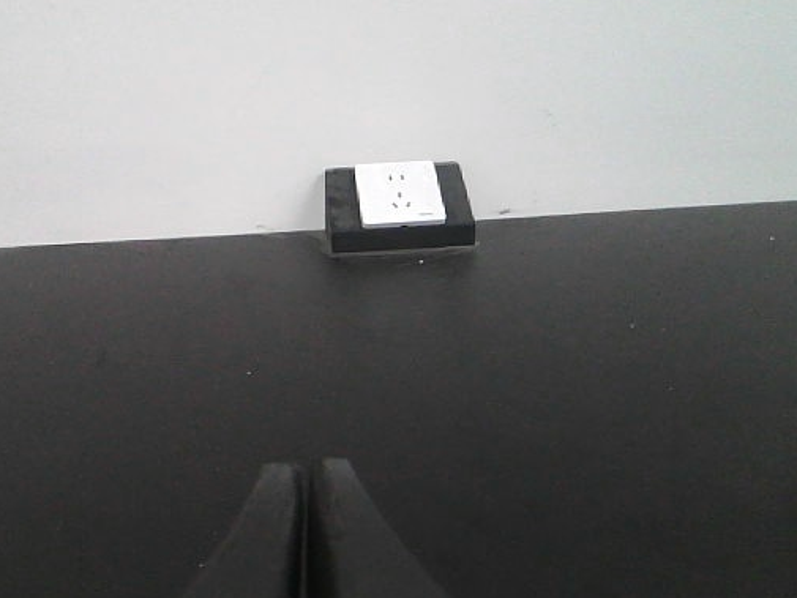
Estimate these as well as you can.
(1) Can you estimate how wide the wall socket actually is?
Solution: about 8.3 cm
